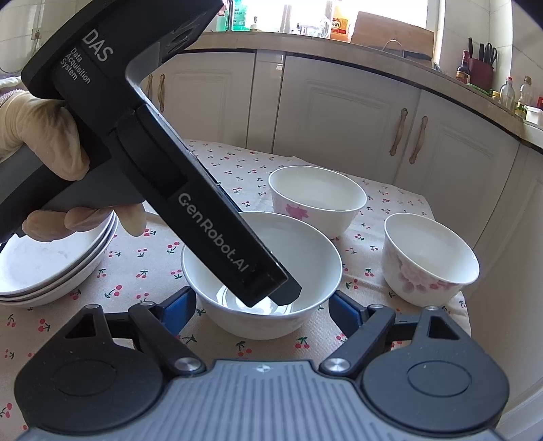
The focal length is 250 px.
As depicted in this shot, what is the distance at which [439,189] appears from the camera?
2.004 ft

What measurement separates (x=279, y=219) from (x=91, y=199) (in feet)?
0.43

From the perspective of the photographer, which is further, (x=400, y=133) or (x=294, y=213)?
(x=400, y=133)

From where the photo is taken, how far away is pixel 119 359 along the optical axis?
5.3 cm

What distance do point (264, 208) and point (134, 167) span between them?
0.840ft

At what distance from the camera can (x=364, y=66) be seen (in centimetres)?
51.5

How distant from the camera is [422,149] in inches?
22.58

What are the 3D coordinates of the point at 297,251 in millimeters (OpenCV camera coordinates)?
(26, 14, 186)

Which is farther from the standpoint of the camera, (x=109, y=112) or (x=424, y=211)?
(x=424, y=211)

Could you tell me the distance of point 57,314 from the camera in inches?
6.13

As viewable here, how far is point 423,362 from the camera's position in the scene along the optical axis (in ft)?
0.16

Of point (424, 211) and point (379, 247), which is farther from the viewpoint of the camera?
point (424, 211)

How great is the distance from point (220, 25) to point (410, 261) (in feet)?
4.45

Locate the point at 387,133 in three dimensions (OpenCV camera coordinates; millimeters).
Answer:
(343, -274, 598)

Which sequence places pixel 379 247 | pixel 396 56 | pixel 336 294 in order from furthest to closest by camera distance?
pixel 396 56 → pixel 379 247 → pixel 336 294

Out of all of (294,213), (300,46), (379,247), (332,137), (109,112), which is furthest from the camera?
(332,137)

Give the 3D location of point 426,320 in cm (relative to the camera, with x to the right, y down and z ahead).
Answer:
(5.8, 3.1, 7.3)

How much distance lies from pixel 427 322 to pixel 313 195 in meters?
0.26

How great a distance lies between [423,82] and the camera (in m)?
0.45

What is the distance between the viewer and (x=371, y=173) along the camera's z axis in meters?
0.68

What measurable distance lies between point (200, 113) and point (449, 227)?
2.938 ft

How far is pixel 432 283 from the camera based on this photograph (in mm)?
169

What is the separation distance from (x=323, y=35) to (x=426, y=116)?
0.36 m
